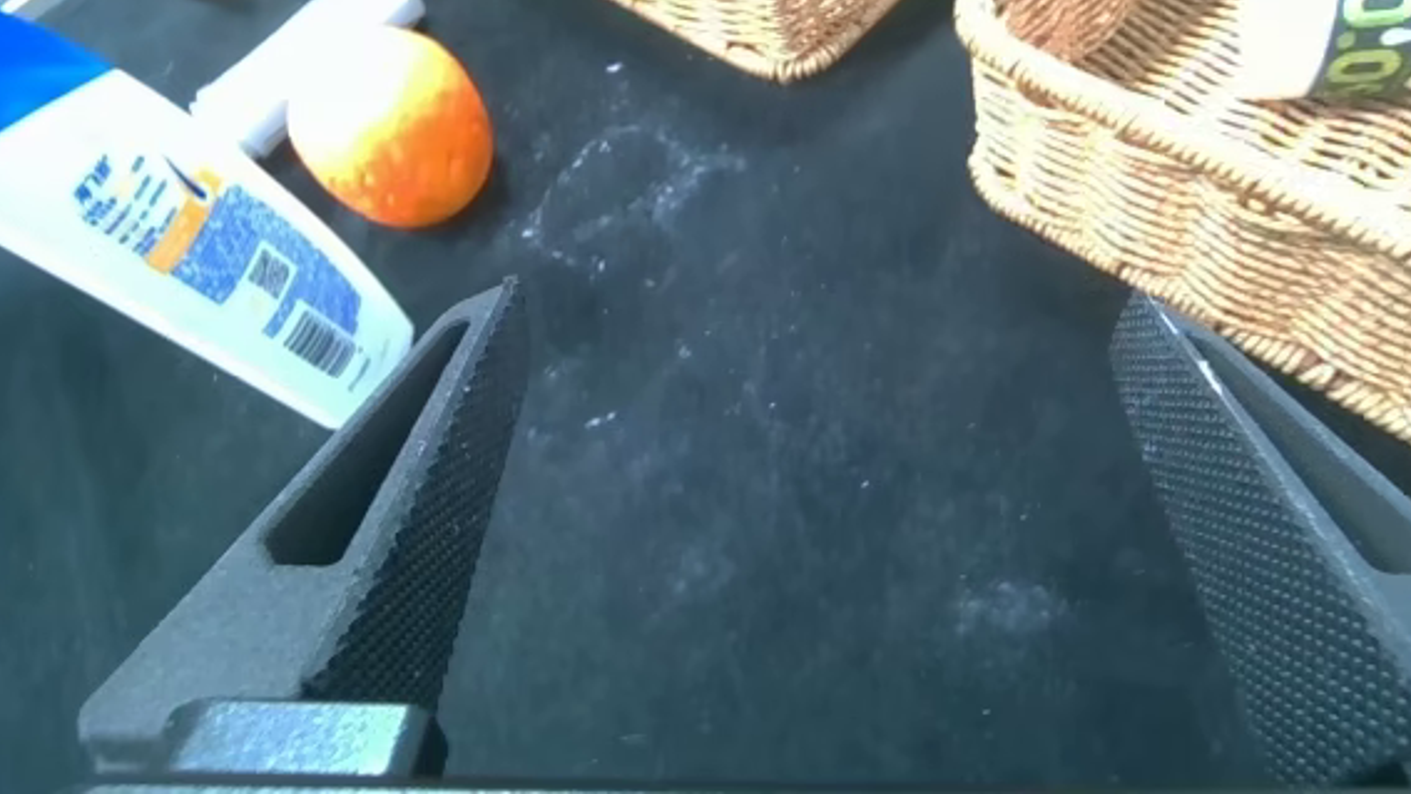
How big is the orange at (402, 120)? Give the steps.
Physical size ≈ 7.1 cm
Endpoints: (331, 192), (460, 63)
Size in the image = √((460 − 331)² + (192 − 63)²) = 182 px
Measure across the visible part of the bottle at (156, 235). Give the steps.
Physical size ≈ 5.7 cm
Endpoints: (116, 307), (211, 138)
Size in the image = √((211 − 116)² + (307 − 138)²) = 194 px
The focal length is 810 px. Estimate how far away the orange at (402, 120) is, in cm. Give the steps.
Depth = focal length × physical size / size in the image = 810 × 7.1 / 182 = 31.6 cm
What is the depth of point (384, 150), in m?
0.304
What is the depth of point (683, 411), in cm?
26.6
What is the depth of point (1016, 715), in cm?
19.6
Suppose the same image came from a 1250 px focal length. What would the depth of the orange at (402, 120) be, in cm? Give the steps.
Depth = focal length × physical size / size in the image = 1250 × 7.1 / 182 = 48.8 cm
